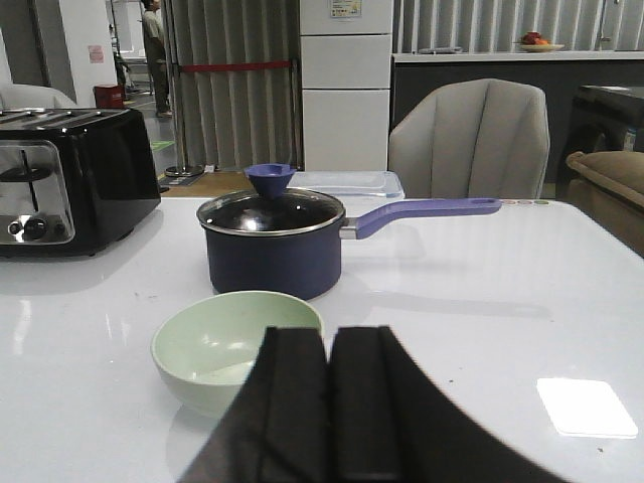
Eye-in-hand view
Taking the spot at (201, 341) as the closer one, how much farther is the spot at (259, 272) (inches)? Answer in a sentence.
In this image, the spot at (259, 272) is behind the spot at (201, 341) by roughly 3.0 inches.

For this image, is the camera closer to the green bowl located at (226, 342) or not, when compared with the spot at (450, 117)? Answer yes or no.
yes

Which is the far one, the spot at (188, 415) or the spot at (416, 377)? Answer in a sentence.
Between the spot at (188, 415) and the spot at (416, 377), the more distant from the lens is the spot at (188, 415).

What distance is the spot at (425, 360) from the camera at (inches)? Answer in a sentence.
Along the camera's viewing axis, the spot at (425, 360) is 17.8 inches out.

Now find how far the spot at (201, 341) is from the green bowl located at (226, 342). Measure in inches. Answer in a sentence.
The 3D distance between the green bowl located at (226, 342) and the spot at (201, 341) comes to 1.0 inches.

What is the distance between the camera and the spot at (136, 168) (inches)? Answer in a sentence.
Relative to the camera, the spot at (136, 168) sits at a depth of 30.5 inches.

